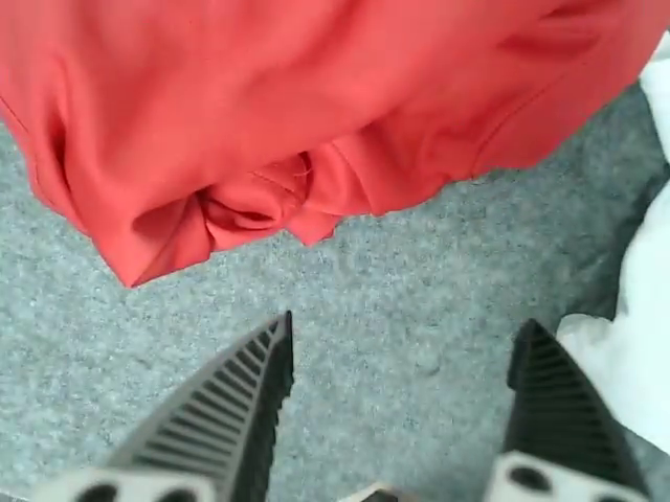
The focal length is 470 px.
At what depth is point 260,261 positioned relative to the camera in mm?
217

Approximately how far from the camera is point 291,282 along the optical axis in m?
0.221

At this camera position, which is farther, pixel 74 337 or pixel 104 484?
pixel 74 337

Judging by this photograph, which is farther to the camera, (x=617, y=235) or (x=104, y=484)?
(x=617, y=235)

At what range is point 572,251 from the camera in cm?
22.1

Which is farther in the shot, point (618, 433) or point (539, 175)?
point (539, 175)

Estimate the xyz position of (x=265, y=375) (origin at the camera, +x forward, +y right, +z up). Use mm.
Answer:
(102, -13, -27)

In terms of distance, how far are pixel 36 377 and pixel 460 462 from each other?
0.228 m

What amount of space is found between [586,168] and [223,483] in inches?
7.69

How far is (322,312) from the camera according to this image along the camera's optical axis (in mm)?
228

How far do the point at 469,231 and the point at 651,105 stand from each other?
88 mm

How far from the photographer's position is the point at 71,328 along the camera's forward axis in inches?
9.12

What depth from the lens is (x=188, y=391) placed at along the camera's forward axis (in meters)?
0.096

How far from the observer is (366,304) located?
227 mm

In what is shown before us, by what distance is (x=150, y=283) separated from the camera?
222mm

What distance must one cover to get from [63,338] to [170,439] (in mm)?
181

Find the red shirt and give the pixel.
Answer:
(315, 94)

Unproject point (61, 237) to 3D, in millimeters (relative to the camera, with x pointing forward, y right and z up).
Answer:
(211, -116, 4)
